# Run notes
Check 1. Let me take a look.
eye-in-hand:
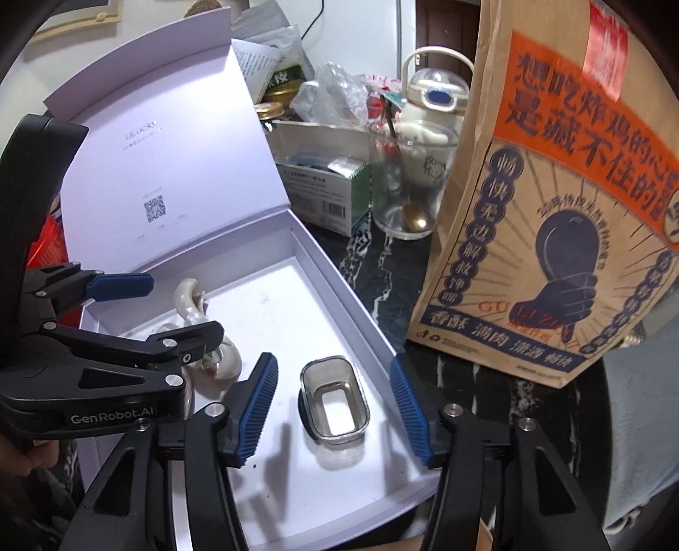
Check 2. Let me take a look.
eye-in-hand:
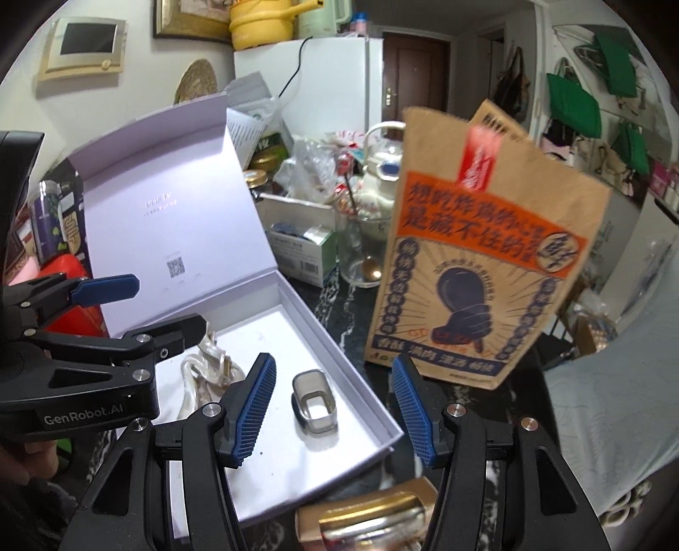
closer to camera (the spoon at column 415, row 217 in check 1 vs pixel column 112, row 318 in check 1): pixel column 112, row 318 in check 1
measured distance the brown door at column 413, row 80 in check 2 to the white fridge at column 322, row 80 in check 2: 302.7 centimeters
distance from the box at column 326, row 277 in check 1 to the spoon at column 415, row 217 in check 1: 13.9 centimeters
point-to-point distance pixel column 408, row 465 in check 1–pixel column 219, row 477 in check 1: 13.2 centimeters
